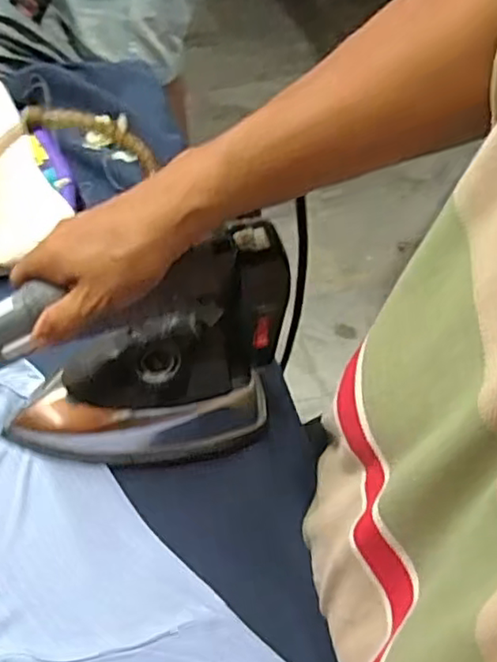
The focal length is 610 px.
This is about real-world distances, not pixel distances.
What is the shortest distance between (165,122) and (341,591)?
51.8 cm

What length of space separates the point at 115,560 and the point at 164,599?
4.5cm

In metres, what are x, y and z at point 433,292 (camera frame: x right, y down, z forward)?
(0.069, -0.009, 0.268)

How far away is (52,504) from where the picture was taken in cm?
41.2

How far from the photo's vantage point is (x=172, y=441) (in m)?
0.429

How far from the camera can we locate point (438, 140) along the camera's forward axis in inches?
14.42

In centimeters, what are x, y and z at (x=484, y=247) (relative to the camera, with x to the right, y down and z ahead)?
(7.8, -2.2, 24.4)

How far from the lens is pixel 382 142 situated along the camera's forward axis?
360 mm

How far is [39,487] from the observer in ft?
1.374

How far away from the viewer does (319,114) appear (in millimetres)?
346

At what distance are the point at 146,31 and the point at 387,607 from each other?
3.187 ft

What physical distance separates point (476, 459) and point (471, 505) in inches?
0.65

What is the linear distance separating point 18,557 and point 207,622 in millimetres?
140

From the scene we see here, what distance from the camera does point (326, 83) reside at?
353mm

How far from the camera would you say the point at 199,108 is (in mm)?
2187

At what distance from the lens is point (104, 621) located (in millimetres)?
356

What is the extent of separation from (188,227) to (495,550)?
21.8 cm

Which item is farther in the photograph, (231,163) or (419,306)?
(231,163)

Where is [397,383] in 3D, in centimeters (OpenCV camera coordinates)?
(6.0, 2.6, 27.3)
